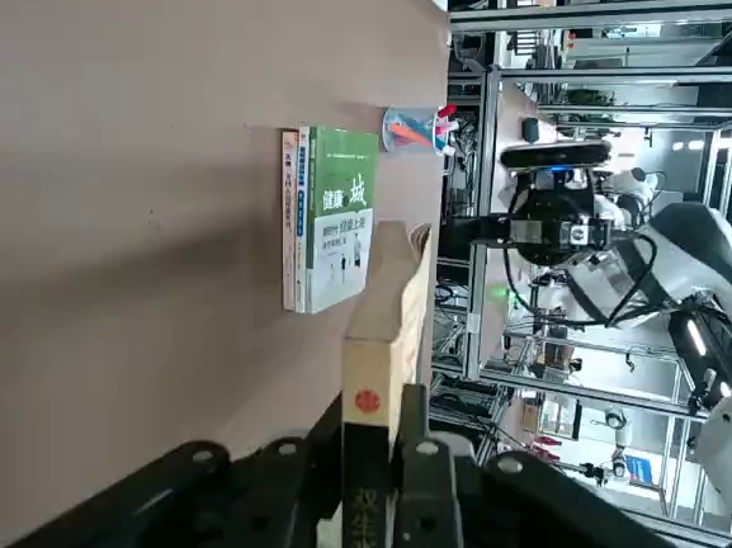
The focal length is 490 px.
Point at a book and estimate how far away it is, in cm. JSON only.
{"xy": [343, 161], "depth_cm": 66.3}
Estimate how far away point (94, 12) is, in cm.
36.8
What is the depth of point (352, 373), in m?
0.103
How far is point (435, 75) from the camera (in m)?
1.122
